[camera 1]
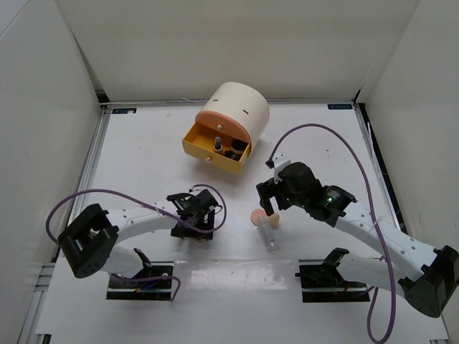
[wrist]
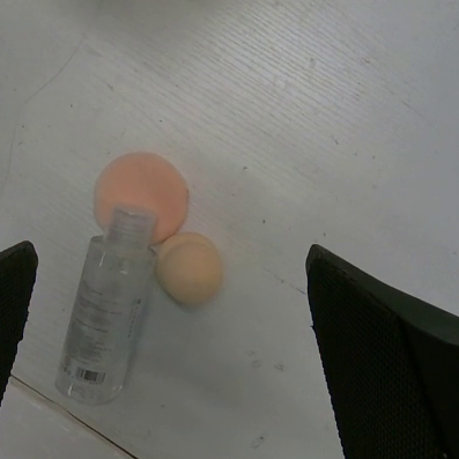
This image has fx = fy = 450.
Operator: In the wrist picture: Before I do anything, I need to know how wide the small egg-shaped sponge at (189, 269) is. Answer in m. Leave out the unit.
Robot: 0.039
